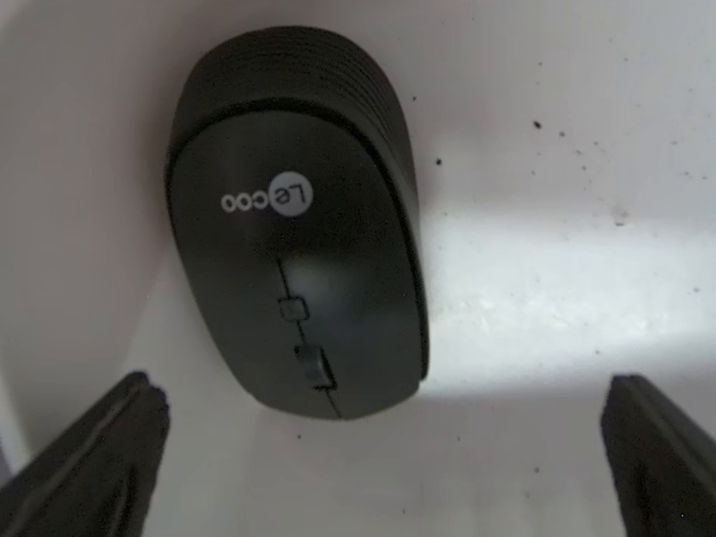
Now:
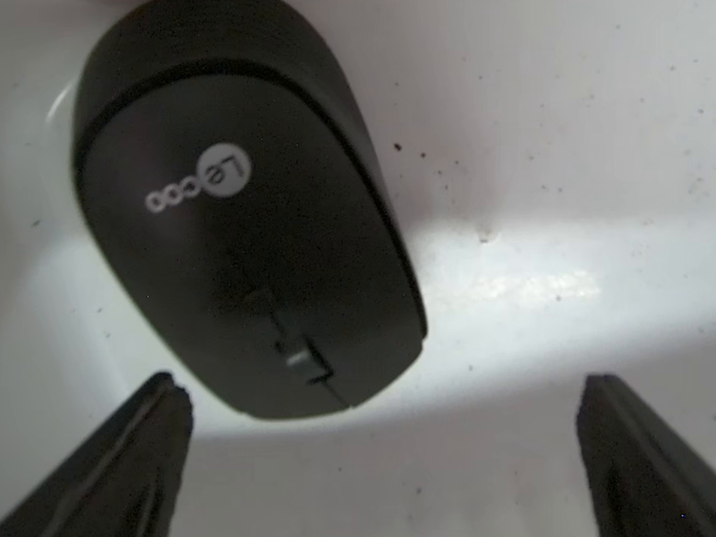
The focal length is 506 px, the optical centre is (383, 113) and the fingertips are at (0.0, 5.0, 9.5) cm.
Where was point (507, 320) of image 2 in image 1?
[639, 307]
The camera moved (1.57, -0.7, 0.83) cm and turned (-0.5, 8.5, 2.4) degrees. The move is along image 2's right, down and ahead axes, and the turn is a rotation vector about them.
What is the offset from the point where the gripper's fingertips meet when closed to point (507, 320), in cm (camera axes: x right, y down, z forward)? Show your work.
Match in image 1: (639, 307)
Lens distortion: small
Without the rotation = (639, 307) rotated by (0.5, -8.5, -2.4) degrees = (557, 282)
Parallax in x = 557 - 507 = 50 px
Pixels from centre = 557 - 383 = 174 px
Depth = (focal length * move right - pixels from centre * move ahead) / parallax = (506 * 1.57 - 174 * 0.83) / 50 = (794.42 - 144.42) / 50 = 650 / 50 = 13.0 cm
Right of the camera ~ 3.2 cm
Down from the camera ~ 5.0 cm
From the fingertips = (right, down, depth) - fingertips = (3.2, 5.0, 13.0) - (0.0, 5.0, 9.5) = (3.2, 0.0, 3.5) cm
Would the fingertips close on that exact spot? no
